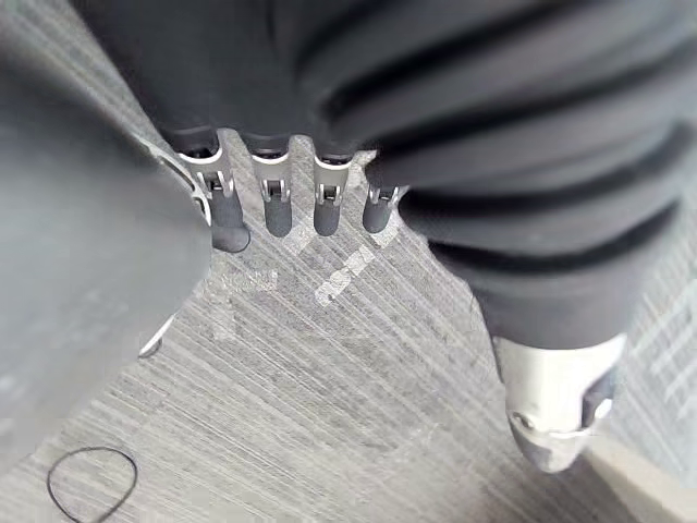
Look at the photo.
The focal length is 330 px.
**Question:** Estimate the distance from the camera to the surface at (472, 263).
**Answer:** 7.5 cm

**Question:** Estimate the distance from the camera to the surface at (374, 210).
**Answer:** 18.9 cm

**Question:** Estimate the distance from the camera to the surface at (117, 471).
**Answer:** 65.7 cm

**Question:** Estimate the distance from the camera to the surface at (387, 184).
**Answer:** 7.8 cm

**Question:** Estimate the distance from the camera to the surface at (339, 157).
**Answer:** 13.9 cm

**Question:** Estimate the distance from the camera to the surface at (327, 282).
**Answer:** 68.0 cm

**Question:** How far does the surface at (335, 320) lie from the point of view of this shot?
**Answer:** 70.4 cm

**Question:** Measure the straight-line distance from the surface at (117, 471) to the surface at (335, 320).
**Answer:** 53.0 cm

